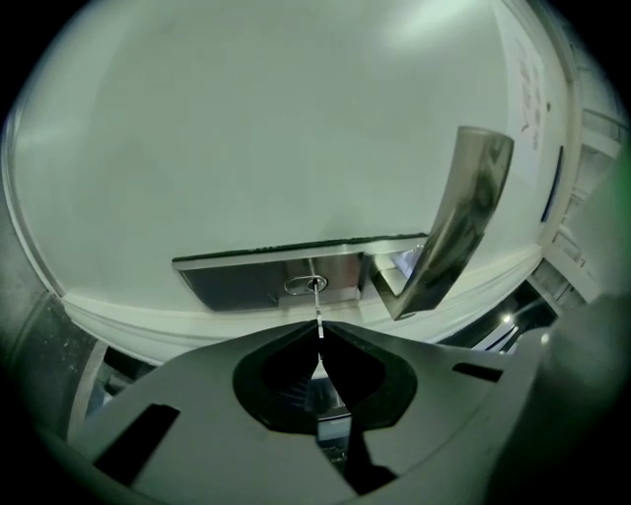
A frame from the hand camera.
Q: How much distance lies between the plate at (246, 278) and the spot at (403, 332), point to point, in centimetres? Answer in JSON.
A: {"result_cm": 20.5}
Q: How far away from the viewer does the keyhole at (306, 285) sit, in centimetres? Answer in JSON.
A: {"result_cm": 13.3}
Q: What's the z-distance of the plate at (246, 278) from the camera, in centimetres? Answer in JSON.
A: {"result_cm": 12.0}
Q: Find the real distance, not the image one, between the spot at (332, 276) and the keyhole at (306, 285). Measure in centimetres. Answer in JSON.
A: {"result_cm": 2.5}
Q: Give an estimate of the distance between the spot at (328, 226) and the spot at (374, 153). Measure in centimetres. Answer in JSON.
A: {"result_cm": 6.0}
